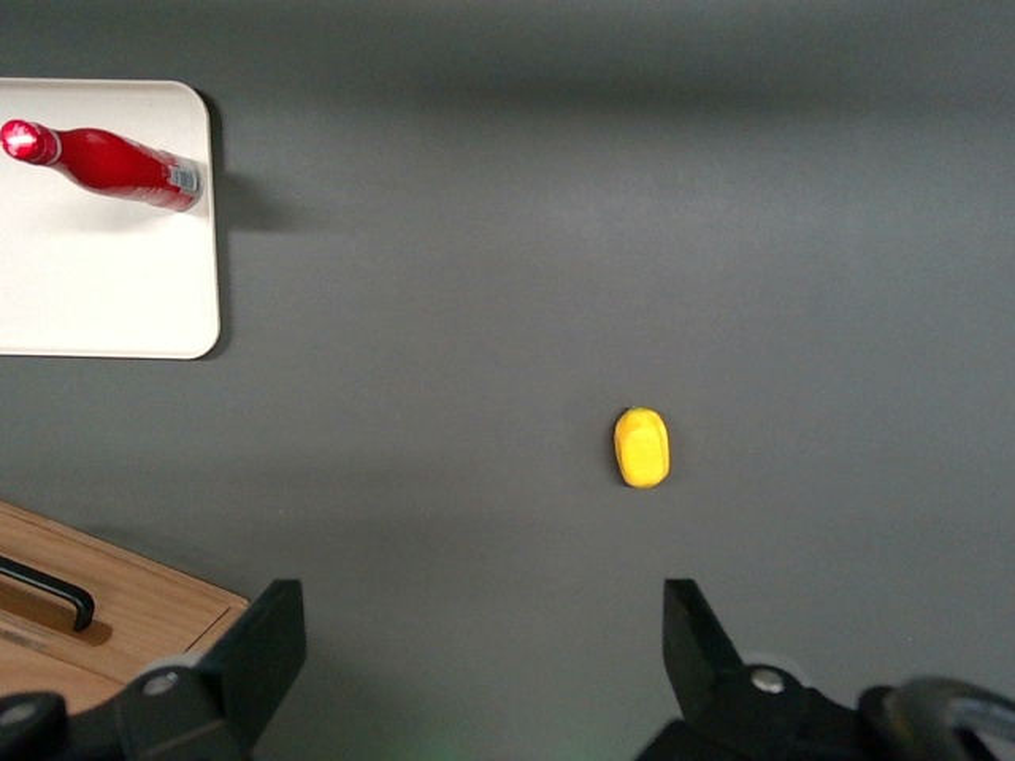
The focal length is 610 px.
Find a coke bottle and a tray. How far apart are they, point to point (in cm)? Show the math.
Coke bottle: pixel (103, 162), depth: about 46.9 cm
Tray: pixel (95, 286), depth: about 61.2 cm
Difference across the image: about 12.8 cm
Depth difference = 61.2 - 46.9 = 14.3 cm
Distance = sqrt(difference across the image^2 + depth difference^2) = sqrt(12.8^2 + 14.3^2) = 19.2 cm
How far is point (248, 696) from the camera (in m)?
0.113
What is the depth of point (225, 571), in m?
0.659
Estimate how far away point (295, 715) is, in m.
0.685
